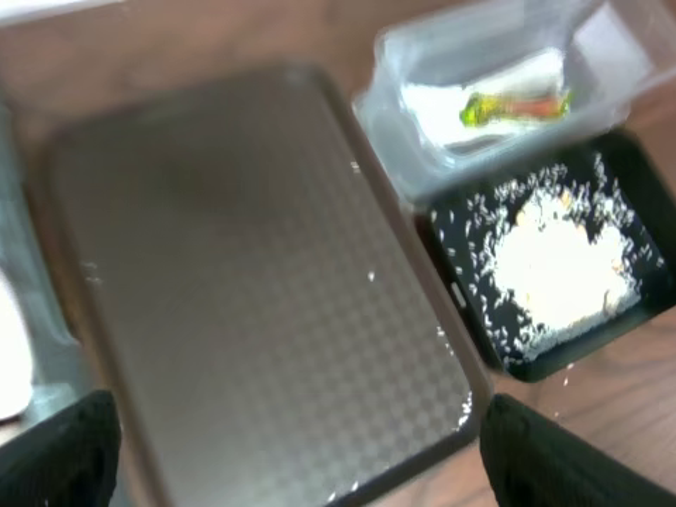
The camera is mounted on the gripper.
i need the depth for the point at column 49, row 252
I need it in millimeters. Number only.
364

Find a flat dark brown serving tray. Give the pixel, then the depth in millimeters.
column 242, row 282, 401 mm

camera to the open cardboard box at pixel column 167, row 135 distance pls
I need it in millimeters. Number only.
can't see any open cardboard box

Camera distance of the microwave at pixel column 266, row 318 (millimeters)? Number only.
not found

